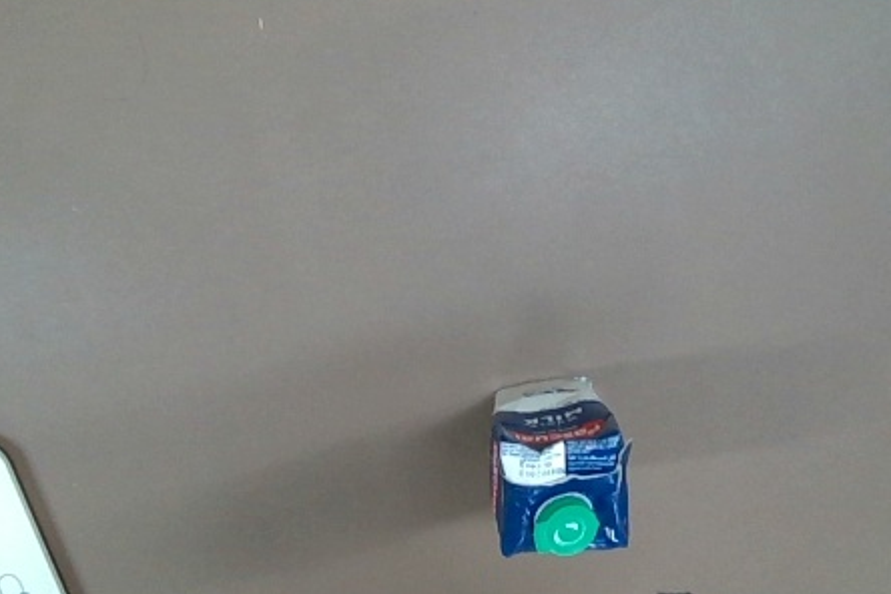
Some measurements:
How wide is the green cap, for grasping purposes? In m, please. 0.034 m.
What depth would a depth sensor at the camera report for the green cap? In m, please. 0.408 m.
